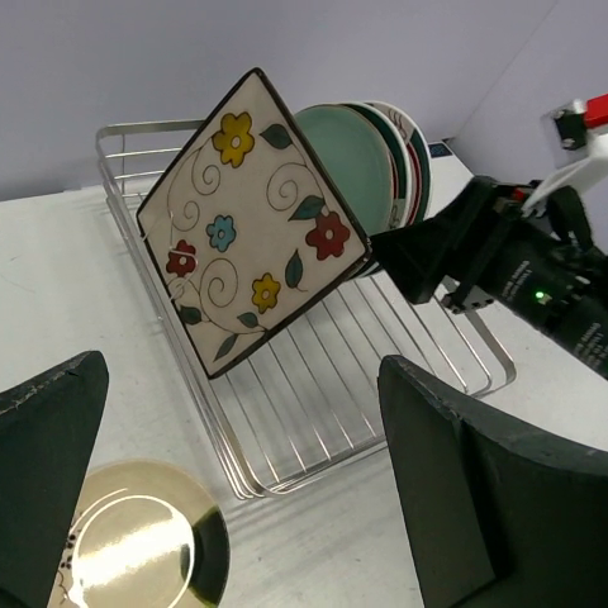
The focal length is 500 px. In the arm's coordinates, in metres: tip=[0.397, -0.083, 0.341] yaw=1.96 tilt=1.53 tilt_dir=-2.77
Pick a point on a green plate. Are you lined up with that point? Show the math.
Green plate: pixel (350, 148)
Going straight down, the gripper lands at: (131, 559)
Offset right in the picture: about 0.147 m
Offset up in the picture: about 0.363 m
Picture right, in the arm's axes = (cos(yaw), sin(yaw)) = (cos(1.96), sin(1.96)) = (-0.379, 0.925)
Picture up, in the arm's axes = (-sin(yaw), cos(yaw)) = (-0.925, -0.379)
Move = offset right * picture right + offset up * picture up = 0.147 * (-0.379, 0.925) + 0.363 * (-0.925, -0.379) = (-0.391, -0.002) m
Goal = tip + move = (0.397, -0.083) + (-0.391, -0.002) = (0.006, -0.085) m
Distance to move = sqrt((-0.391)^2 + (-0.002)^2) = 0.391 m
Lined up (within 0.02 m)? 0.391 >= 0.02, so no
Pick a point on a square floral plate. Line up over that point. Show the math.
Square floral plate: pixel (251, 234)
Going straight down, the gripper lands at: (131, 559)
Offset right in the picture: about 0.054 m
Offset up in the picture: about 0.244 m
Picture right, in the arm's axes = (cos(yaw), sin(yaw)) = (cos(1.96), sin(1.96)) = (-0.379, 0.925)
Picture up, in the arm's axes = (-sin(yaw), cos(yaw)) = (-0.925, -0.379)
Move = offset right * picture right + offset up * picture up = 0.054 * (-0.379, 0.925) + 0.244 * (-0.925, -0.379) = (-0.246, -0.043) m
Goal = tip + move = (0.397, -0.083) + (-0.246, -0.043) = (0.151, -0.126) m
Distance to move = sqrt((-0.246)^2 + (-0.043)^2) = 0.250 m
Lined up before the move (within 0.02 m)? 0.250 >= 0.02, so no
